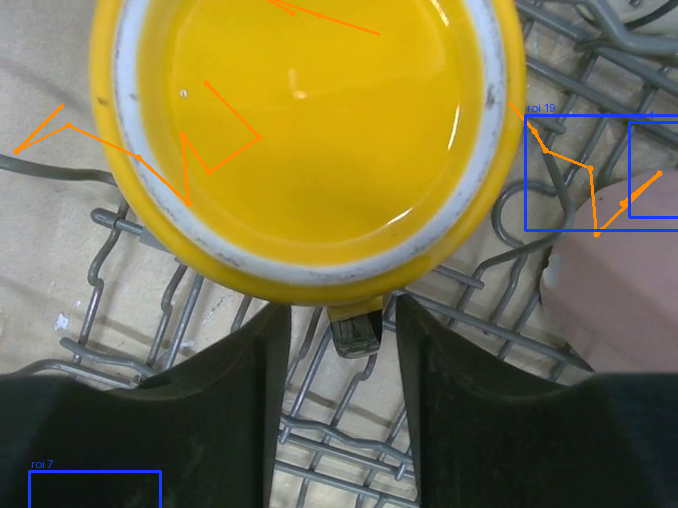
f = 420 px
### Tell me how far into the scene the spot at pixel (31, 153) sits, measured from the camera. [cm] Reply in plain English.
Close to 16.1 centimetres.

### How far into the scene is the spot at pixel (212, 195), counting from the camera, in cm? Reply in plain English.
It's roughly 7.6 centimetres from the lens.

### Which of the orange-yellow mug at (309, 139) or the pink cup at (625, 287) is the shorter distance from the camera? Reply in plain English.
Going with the orange-yellow mug.

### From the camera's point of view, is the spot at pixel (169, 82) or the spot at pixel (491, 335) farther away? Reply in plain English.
I'd go with the spot at pixel (491, 335).

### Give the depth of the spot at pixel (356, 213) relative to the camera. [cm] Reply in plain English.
It's roughly 7.9 centimetres from the lens.

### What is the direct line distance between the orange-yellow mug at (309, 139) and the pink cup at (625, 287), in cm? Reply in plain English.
It comes to 11.4 centimetres.

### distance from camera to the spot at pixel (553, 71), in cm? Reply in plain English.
I'd say 15.9 centimetres.

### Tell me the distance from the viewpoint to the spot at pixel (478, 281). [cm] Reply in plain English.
I'd say 18.1 centimetres.

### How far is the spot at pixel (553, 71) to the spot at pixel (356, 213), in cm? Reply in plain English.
About 12.9 centimetres, straight-line.

